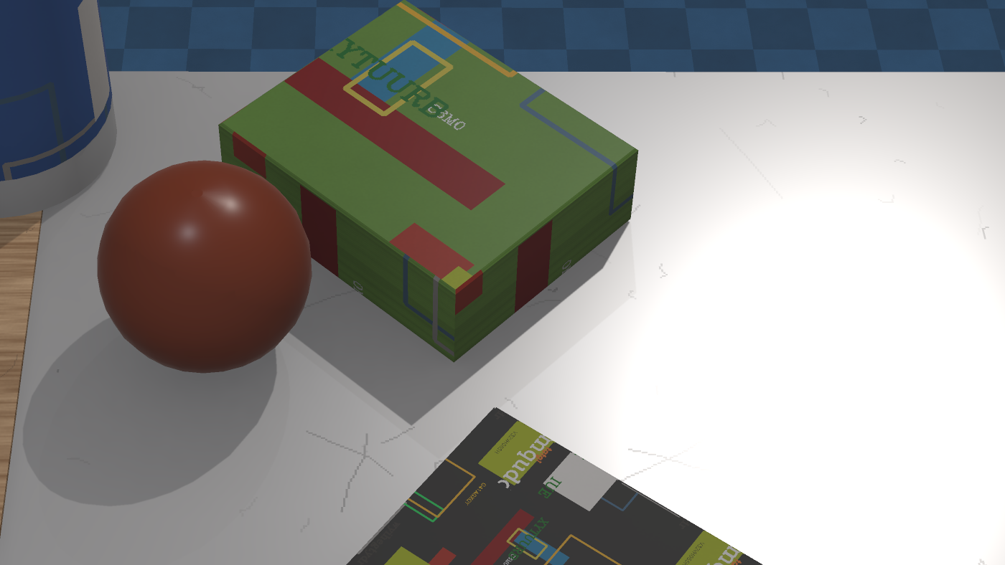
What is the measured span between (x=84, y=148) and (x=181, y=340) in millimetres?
93

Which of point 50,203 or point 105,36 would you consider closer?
point 50,203

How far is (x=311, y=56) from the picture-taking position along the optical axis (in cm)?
177.5

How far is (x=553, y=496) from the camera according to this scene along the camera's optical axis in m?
0.543

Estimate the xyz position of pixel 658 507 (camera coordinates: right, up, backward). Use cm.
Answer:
(4.0, -5.7, -54.2)

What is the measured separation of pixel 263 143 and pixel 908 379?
0.191 meters

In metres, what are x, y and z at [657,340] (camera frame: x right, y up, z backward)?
(0.043, -0.016, -0.592)

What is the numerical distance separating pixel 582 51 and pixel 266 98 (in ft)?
3.928

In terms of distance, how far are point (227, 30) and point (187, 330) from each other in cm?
127.8

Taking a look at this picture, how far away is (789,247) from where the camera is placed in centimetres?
61.7

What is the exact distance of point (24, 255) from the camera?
0.603m

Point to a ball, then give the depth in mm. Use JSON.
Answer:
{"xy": [204, 267], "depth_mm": 538}

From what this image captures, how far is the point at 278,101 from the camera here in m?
0.608

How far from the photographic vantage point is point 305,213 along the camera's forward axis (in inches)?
23.42

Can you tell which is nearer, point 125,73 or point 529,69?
point 125,73

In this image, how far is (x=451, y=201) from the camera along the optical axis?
0.583 metres

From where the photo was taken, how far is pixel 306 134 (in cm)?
59.9

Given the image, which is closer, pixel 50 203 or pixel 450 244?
pixel 450 244
